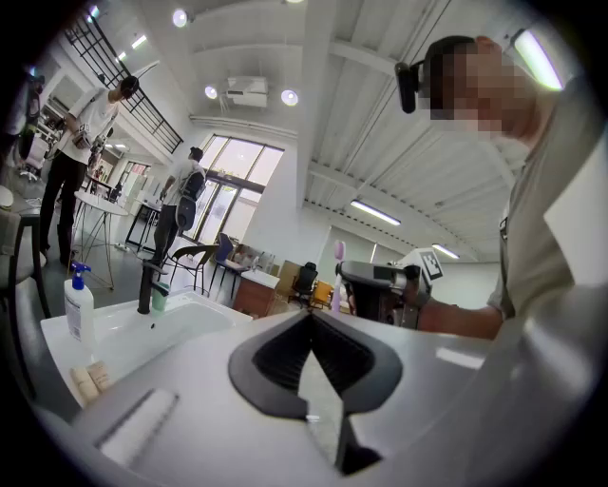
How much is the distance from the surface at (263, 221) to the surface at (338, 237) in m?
2.4 m
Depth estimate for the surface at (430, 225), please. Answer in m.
2.7 m
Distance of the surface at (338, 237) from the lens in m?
4.6 m
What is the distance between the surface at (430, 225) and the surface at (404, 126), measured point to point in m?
2.5 m
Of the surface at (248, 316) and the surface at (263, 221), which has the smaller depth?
The surface at (248, 316)
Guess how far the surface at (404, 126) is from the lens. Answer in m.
1.2 m
